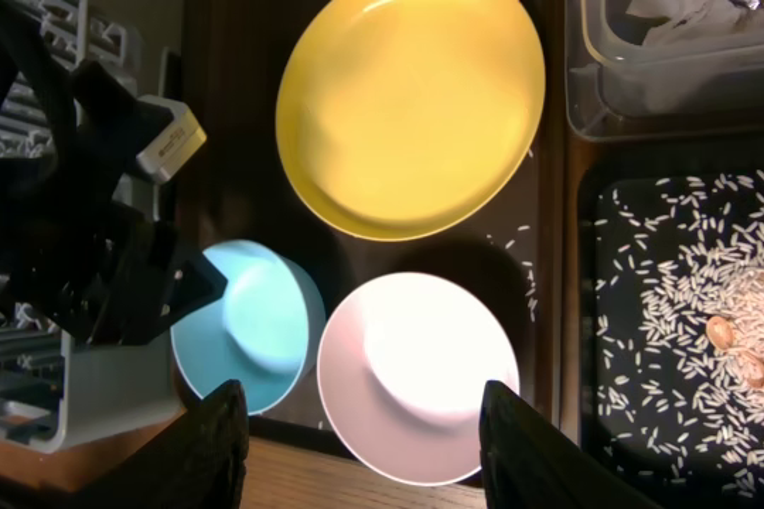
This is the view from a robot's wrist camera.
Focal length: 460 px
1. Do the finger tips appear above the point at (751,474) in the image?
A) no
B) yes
B) yes
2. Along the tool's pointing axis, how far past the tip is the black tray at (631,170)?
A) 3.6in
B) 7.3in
B) 7.3in
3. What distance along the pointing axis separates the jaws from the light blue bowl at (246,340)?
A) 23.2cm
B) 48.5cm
A) 23.2cm
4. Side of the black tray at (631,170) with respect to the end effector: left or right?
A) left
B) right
B) right
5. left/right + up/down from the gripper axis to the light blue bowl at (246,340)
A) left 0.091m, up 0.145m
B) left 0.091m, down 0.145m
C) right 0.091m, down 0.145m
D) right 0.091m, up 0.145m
B) left 0.091m, down 0.145m
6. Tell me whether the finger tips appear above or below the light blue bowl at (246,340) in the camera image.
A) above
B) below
B) below
